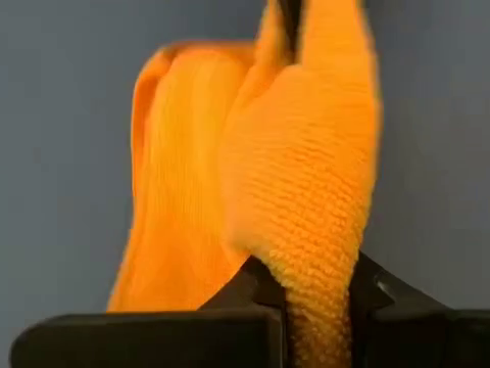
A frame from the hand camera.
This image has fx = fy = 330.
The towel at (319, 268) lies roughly 37 millimetres from the fingertips.
